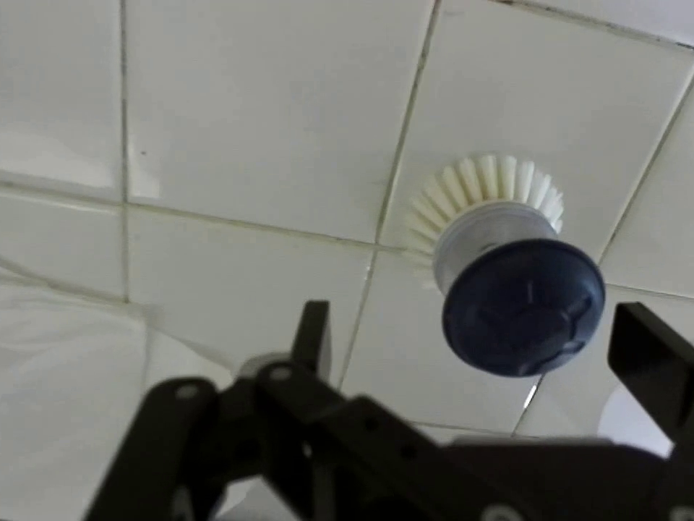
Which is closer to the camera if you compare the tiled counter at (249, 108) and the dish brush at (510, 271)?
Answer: The dish brush
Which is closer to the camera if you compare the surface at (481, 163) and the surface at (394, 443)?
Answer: The surface at (394, 443)
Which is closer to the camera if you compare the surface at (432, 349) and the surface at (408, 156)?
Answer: The surface at (408, 156)
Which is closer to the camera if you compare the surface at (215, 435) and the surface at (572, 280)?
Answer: The surface at (215, 435)
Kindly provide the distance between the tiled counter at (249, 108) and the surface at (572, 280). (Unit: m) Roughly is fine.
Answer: 0.14 m
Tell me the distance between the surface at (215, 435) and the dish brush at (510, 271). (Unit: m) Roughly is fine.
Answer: 0.10 m
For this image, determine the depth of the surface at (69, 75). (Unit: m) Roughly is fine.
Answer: 0.21 m
